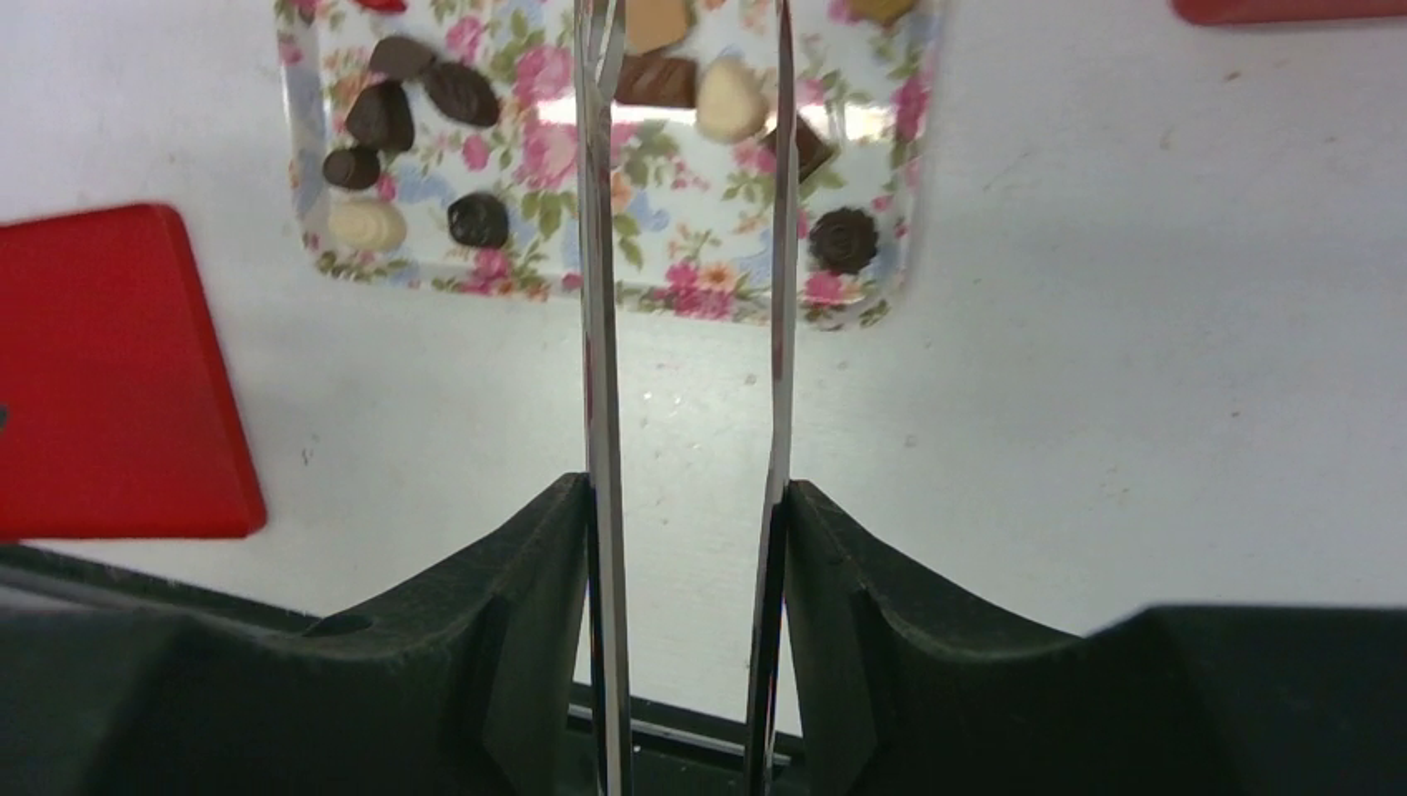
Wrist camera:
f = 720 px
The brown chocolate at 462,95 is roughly 2.4 cm across.
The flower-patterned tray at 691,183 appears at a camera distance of 32.0 cm.
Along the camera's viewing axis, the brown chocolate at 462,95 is 31.8 cm out.
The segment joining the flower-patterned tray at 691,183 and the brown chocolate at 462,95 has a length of 10.9 cm.
